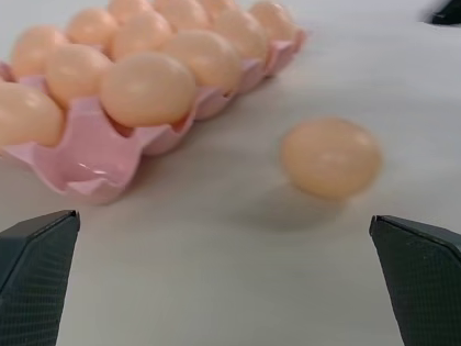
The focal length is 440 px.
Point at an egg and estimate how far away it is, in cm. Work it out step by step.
Pixel: (147, 90)
Endpoints: (99, 92), (196, 85)
Size in the image = sqrt((196 - 99)^2 + (92 - 85)^2) = 97 px
True size: about 4.8 cm
Depth = focal length * true size / size in the image = 440 * 4.8 / 97 = 21.8 cm
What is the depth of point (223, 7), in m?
0.313
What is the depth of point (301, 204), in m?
0.215
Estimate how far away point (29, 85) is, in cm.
22.9
